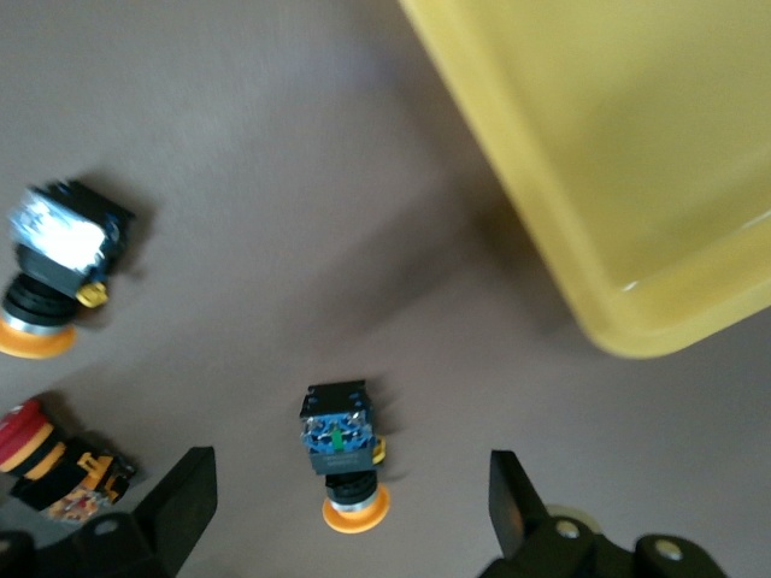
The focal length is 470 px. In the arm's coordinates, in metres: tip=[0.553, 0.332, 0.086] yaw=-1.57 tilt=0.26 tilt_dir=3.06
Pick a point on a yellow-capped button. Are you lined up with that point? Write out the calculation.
Yellow-capped button: pixel (343, 452)
Where the gripper would land: (369, 341)
Offset right in the picture ≈ -0.013 m
Offset up in the picture ≈ -0.049 m
Picture right, in the arm's axes = (cos(yaw), sin(yaw)) = (cos(-1.57), sin(-1.57)) = (0.001, -1.000)
Picture up, in the arm's axes = (-sin(yaw), cos(yaw)) = (1.000, 0.001)
Move = offset right * picture right + offset up * picture up = -0.013 * (0.001, -1.000) + (-0.049) * (1.000, 0.001) = (-0.049, 0.013) m
New position = tip + move = (0.553, 0.332) + (-0.049, 0.013) = (0.504, 0.345) m
Distance to move = sqrt((-0.049)^2 + 0.013^2) = 0.051 m
Lined up (within 0.02 m)? 0.051 >= 0.02, so no
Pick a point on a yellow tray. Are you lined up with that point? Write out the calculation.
Yellow tray: pixel (627, 145)
Where the gripper would land: (369, 341)
Offset right in the picture ≈ 0.118 m
Offset up in the picture ≈ 0.100 m
Picture right, in the arm's axes = (cos(yaw), sin(yaw)) = (cos(-1.57), sin(-1.57)) = (0.001, -1.000)
Picture up, in the arm's axes = (-sin(yaw), cos(yaw)) = (1.000, 0.001)
Move = offset right * picture right + offset up * picture up = 0.118 * (0.001, -1.000) + 0.100 * (1.000, 0.001) = (0.100, -0.118) m
New position = tip + move = (0.553, 0.332) + (0.100, -0.118) = (0.653, 0.214) m
Distance to move = sqrt(0.100^2 + (-0.118)^2) = 0.155 m
Lined up (within 0.02 m)? 0.155 >= 0.02, so no
